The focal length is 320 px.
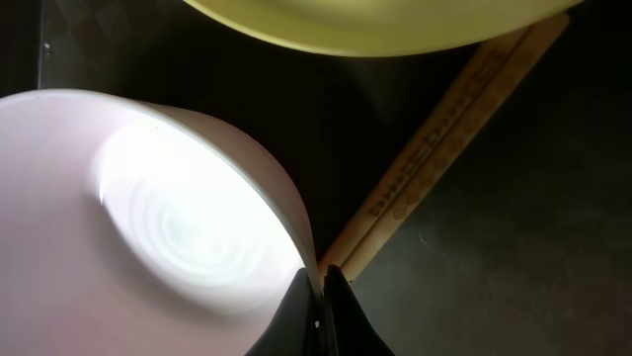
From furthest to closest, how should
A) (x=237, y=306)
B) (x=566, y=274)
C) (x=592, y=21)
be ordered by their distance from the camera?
(x=237, y=306), (x=566, y=274), (x=592, y=21)

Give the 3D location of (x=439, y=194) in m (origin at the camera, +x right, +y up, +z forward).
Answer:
(0.043, -0.006, 0.109)

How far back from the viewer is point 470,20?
85 millimetres

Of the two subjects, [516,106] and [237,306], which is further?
[237,306]

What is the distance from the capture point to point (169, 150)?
0.394 feet

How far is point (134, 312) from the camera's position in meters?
0.14

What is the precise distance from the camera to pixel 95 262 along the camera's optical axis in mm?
139

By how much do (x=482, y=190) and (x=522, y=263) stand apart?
31mm

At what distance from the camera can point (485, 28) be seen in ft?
0.27

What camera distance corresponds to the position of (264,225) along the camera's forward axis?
12.5cm

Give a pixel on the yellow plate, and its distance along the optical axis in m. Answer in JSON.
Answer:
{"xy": [375, 24], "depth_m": 0.094}

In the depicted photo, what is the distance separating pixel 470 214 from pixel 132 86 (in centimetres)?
13.0

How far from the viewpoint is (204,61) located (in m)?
0.11

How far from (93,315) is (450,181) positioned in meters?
0.15

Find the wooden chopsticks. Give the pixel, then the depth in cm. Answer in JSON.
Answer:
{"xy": [445, 138], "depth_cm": 10.2}

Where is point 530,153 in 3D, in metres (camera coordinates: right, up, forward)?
(0.068, 0.007, 0.099)

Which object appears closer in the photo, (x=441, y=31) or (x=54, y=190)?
(x=441, y=31)

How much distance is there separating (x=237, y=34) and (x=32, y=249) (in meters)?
0.12

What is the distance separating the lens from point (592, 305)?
111mm
